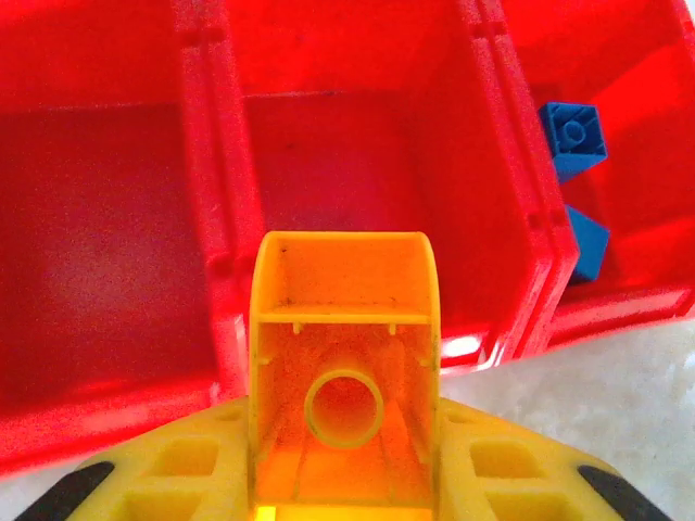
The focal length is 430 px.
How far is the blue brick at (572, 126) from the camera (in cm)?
23.7
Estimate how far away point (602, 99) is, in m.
0.259
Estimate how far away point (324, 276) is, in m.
0.089
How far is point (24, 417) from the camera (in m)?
0.150
